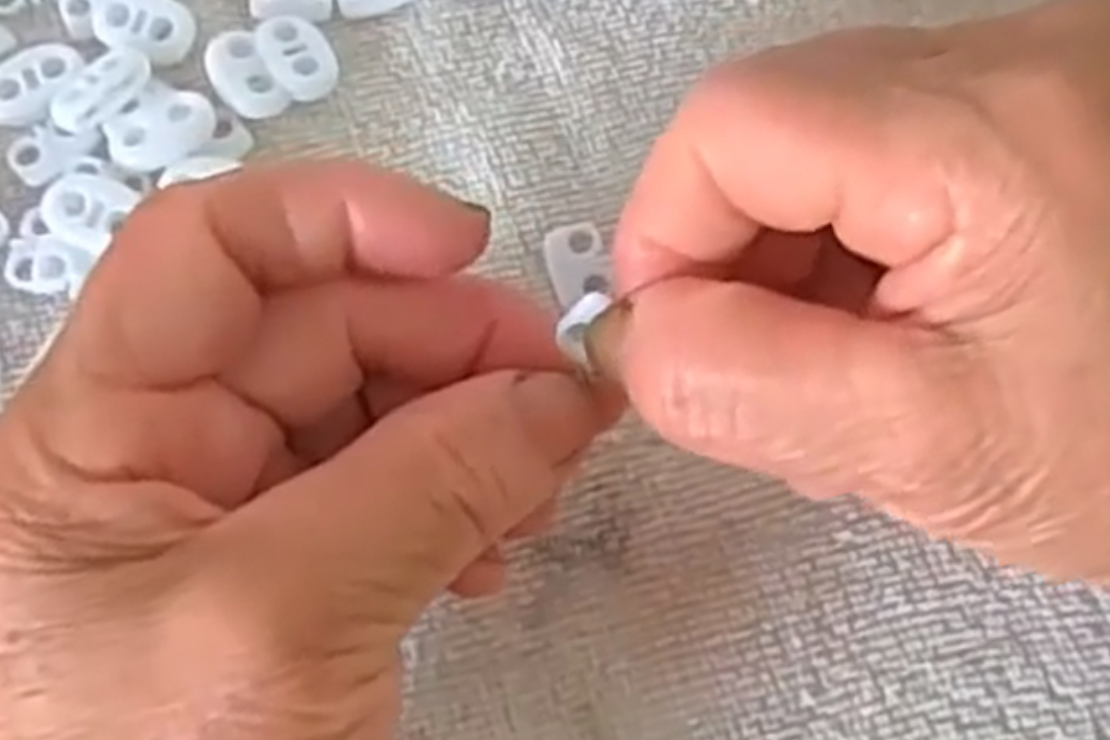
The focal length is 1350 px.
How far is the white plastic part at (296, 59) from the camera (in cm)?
29.2
